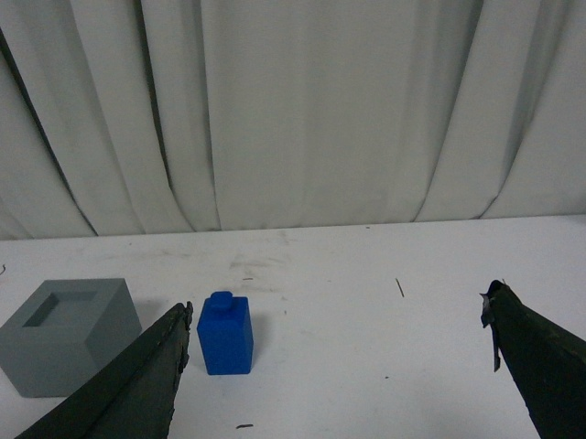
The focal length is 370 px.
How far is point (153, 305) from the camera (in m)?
0.47
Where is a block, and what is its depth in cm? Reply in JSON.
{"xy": [224, 328], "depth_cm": 34.4}
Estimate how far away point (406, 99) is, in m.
0.49
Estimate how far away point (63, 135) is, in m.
0.49
